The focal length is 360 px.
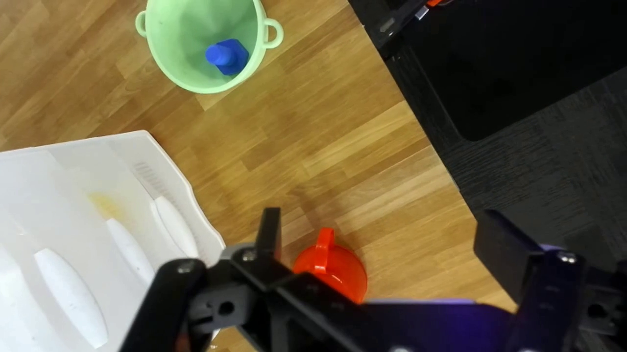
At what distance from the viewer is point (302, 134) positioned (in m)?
0.509

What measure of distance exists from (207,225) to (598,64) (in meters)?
0.506

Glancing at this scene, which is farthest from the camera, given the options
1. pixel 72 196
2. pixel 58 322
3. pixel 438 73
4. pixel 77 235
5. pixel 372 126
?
pixel 372 126

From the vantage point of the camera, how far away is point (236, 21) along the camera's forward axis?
1.595 ft

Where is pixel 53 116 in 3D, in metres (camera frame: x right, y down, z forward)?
(-0.430, -0.103, 0.597)

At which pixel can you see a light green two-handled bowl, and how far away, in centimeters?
(186,43), 49.7 centimeters

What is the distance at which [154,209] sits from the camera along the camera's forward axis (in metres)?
0.406

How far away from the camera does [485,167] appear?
120.1 centimetres

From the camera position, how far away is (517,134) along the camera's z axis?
1155 mm

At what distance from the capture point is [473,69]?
42.9cm

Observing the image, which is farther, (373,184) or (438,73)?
(373,184)

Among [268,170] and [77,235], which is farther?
[268,170]

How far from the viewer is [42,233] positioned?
267 millimetres

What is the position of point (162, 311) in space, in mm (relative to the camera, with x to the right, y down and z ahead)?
(-38, 33, 90)

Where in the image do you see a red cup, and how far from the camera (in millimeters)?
(338, 267), 466 millimeters

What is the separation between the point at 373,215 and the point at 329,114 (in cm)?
15.7

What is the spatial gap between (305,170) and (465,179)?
0.880m

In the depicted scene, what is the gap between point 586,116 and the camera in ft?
3.613

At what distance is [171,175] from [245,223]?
144 mm
